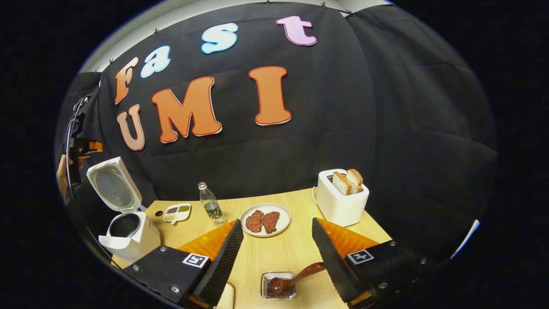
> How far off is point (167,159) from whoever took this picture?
65.0 centimeters.
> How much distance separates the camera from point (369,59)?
55.2 centimeters.
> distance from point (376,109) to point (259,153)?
68.5 centimeters.
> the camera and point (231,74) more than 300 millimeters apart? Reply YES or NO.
YES.
